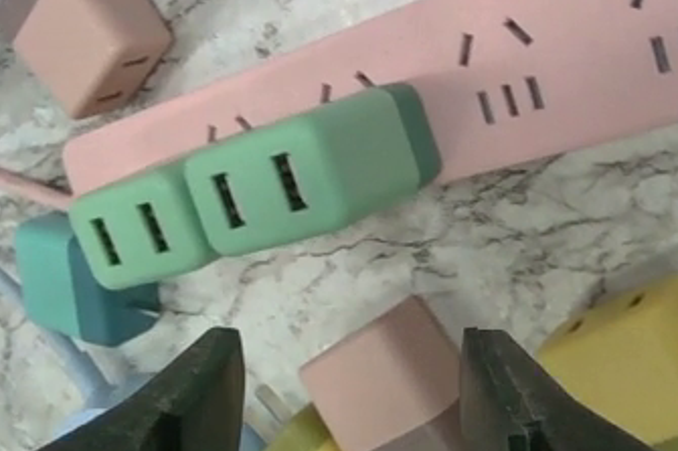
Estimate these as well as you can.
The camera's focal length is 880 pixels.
If a tool sweeps the teal plug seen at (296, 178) leftward in the camera image, does the teal plug get closer to the pink power strip? Answer: no
If the photo is cropped starting at the upper edge, would the pink power strip be removed before the teal plug? Answer: yes
If I poke the pink power strip on its right side, will it slide toward the centre of the photo? Answer: yes
